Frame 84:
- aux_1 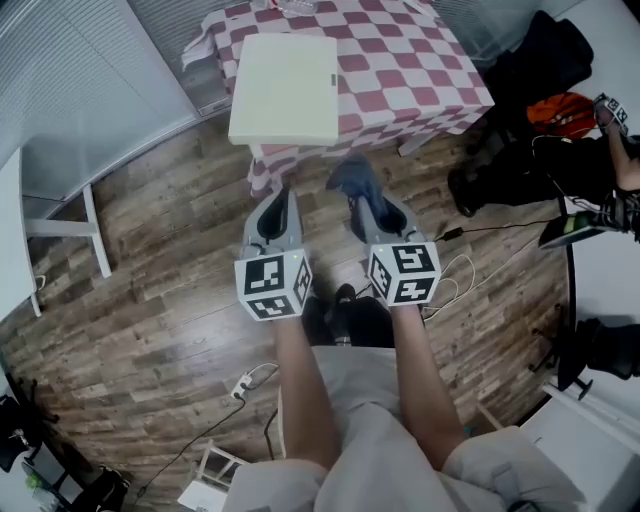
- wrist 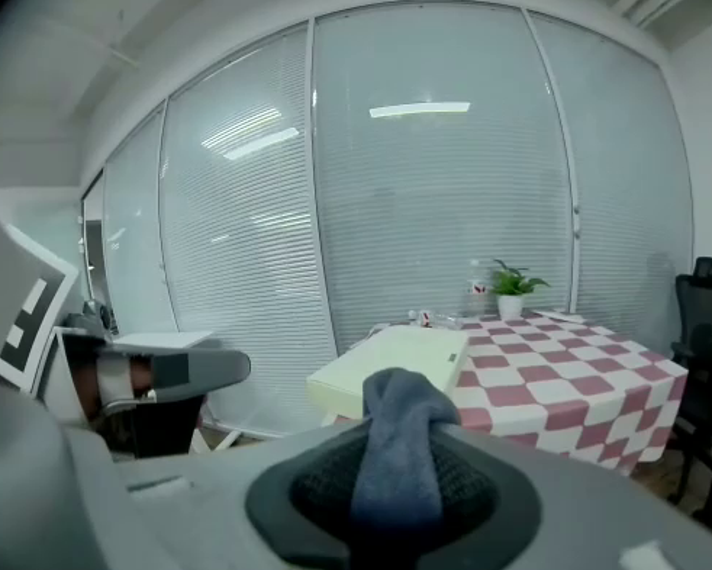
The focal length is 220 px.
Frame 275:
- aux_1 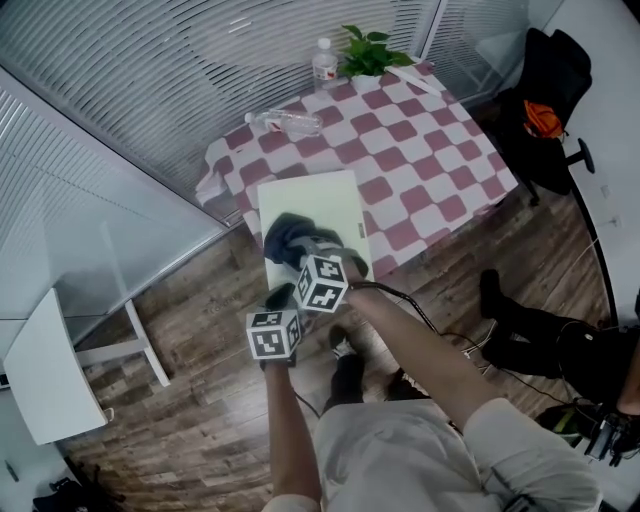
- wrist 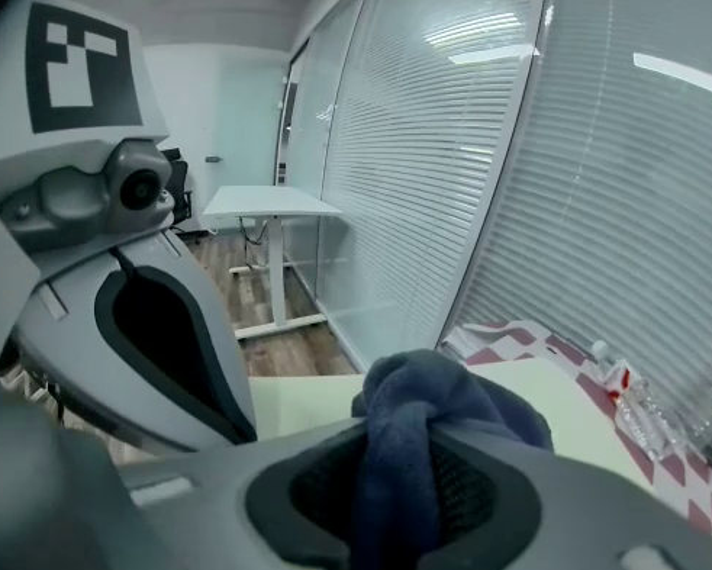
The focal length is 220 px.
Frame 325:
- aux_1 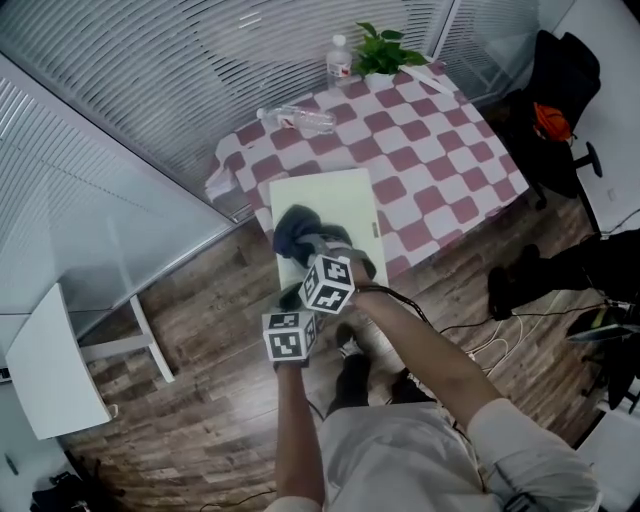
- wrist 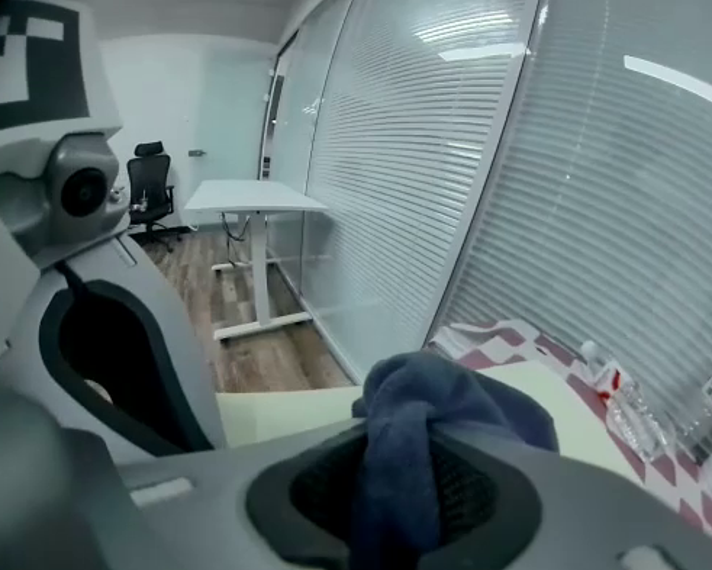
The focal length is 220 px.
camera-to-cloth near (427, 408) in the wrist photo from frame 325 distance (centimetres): 9
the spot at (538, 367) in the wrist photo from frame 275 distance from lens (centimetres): 15
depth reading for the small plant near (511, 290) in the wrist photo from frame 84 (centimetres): 67
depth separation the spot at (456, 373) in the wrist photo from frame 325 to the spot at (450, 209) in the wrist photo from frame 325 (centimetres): 43
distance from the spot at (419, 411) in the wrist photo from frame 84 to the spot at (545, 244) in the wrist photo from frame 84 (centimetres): 97
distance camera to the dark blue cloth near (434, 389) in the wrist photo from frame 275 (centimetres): 10
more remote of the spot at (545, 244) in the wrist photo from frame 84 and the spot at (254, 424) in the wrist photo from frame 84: spot at (254, 424) in the wrist photo from frame 84
